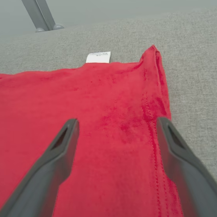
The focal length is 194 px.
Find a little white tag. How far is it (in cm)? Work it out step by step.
Position in the image: (98, 57)
Edge pixels: (87, 57), (110, 57)
Span in the image = 110 - 87 = 23 px
True span ≈ 2.8 cm
Distance = focal length * true span / span in the image = 194 * 2.8 / 23 = 23.6 cm
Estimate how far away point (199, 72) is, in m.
0.19
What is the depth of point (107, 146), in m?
0.15
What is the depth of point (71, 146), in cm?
9.0
